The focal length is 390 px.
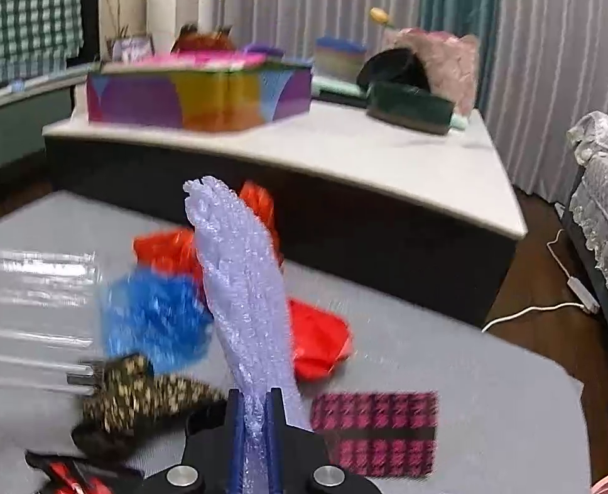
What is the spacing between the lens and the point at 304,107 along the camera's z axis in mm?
552

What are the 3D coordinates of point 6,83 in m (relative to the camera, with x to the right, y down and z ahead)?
(-1.100, -0.704, 1.072)

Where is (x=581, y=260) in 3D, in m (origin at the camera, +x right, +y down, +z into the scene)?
(1.037, 0.000, 1.162)

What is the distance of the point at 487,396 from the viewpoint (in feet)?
0.84

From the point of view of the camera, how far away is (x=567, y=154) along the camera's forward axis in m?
1.71

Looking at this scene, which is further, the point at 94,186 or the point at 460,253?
the point at 94,186

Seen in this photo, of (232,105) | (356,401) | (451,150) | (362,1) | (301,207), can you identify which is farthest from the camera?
(362,1)

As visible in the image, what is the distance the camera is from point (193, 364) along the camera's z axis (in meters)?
0.25

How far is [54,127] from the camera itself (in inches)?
17.74

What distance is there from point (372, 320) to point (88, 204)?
1.249ft

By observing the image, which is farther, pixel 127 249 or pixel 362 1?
pixel 362 1

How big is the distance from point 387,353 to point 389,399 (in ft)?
0.26

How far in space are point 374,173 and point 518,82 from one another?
1.91 m

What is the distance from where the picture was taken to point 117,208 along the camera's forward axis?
441 mm

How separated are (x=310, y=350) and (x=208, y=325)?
0.256ft

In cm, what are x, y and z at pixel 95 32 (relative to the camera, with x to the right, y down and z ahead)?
(-88.1, -102.5, 137.3)

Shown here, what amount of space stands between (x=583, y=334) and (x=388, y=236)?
3.076 feet

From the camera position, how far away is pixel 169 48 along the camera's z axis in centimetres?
172.5

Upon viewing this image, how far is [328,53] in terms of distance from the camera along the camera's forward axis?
78.7 centimetres

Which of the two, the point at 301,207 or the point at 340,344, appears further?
the point at 301,207

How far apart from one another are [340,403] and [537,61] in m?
2.13

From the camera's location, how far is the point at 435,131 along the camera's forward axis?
572 millimetres

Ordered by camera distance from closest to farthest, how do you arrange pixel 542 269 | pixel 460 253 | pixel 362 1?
1. pixel 460 253
2. pixel 542 269
3. pixel 362 1
